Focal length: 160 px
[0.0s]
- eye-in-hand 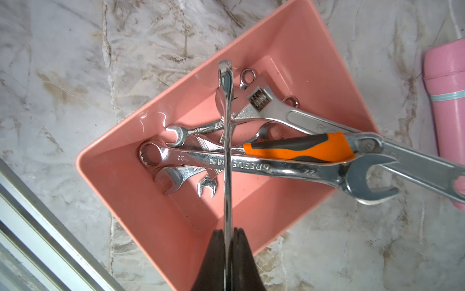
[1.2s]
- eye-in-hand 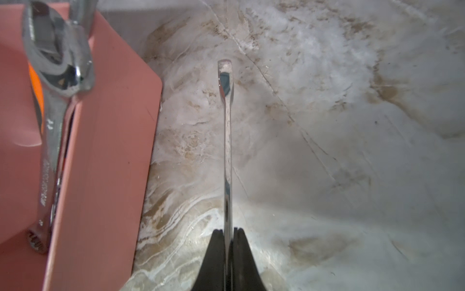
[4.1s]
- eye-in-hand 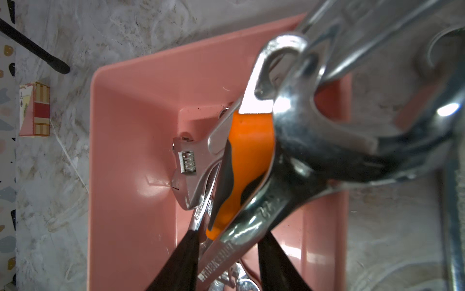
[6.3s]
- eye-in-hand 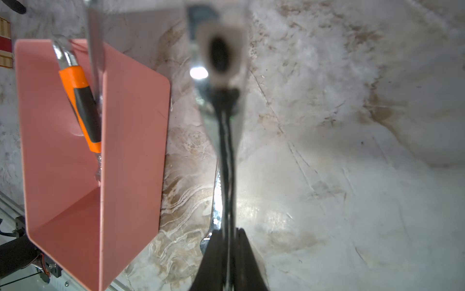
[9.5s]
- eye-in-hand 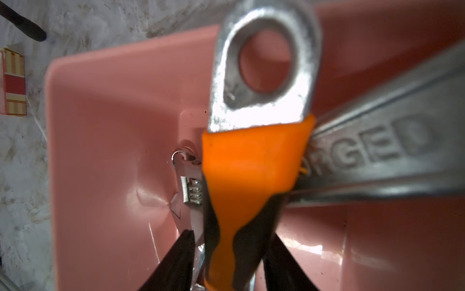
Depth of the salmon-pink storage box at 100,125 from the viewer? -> 3.5 inches
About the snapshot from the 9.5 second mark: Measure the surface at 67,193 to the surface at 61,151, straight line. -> 0.8 inches
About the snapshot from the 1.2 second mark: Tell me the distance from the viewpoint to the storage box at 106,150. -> 4.7 inches
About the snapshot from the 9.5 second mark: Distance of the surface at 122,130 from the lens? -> 3.9 inches
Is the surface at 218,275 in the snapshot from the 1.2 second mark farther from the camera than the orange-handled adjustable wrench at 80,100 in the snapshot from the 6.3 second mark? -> nope
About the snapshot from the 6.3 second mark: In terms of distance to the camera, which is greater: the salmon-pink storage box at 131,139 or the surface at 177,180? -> the surface at 177,180
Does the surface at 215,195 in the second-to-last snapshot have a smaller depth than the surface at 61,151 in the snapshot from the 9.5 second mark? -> nope
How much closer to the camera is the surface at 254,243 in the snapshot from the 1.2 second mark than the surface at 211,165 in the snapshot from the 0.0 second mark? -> 1.4 inches
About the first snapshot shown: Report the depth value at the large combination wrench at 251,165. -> 6.8 inches
